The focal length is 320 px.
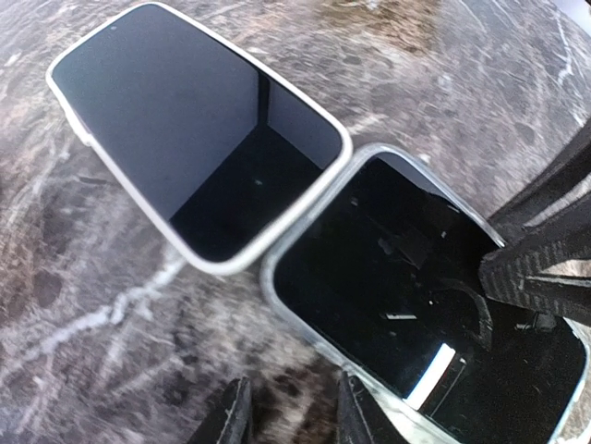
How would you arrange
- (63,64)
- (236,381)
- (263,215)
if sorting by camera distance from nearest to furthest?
(236,381), (263,215), (63,64)

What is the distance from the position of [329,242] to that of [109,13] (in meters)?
0.199

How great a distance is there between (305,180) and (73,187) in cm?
9.9

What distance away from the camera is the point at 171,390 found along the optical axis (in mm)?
94

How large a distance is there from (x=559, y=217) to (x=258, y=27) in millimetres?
162

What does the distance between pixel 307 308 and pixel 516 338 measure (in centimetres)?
8.6

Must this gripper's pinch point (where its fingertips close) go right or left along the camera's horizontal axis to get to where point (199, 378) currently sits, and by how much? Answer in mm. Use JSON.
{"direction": "left", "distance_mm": 32}

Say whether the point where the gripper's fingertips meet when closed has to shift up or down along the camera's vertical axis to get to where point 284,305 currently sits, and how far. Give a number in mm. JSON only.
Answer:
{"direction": "up", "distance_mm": 27}

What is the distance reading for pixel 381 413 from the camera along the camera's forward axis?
2.64 inches

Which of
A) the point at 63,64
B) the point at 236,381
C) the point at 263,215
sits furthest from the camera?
the point at 63,64

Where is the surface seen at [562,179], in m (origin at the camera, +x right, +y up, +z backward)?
(0.098, 0.015, -0.082)

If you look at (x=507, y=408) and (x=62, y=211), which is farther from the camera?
(x=62, y=211)

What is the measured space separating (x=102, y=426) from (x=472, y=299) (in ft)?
0.479

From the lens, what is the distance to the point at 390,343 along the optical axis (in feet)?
0.320

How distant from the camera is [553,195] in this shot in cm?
8.7

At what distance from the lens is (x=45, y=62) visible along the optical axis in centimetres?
13.8

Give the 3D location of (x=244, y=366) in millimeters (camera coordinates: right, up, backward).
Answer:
(-15, -48, -99)

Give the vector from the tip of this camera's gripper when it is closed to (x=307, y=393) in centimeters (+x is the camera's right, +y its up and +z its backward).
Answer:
(0.4, -0.4, -0.5)

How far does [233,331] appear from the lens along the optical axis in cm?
10.3

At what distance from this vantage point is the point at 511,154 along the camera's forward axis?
5.28 inches

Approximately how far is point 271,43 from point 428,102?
0.278 feet

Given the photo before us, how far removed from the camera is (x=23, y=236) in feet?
0.350

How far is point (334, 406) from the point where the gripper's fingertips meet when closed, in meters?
0.017

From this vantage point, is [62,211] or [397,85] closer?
[62,211]

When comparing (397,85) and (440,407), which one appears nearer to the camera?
(440,407)

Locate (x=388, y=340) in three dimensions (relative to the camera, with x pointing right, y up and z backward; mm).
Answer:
(34, -39, -98)

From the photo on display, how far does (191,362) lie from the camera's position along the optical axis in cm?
9.8
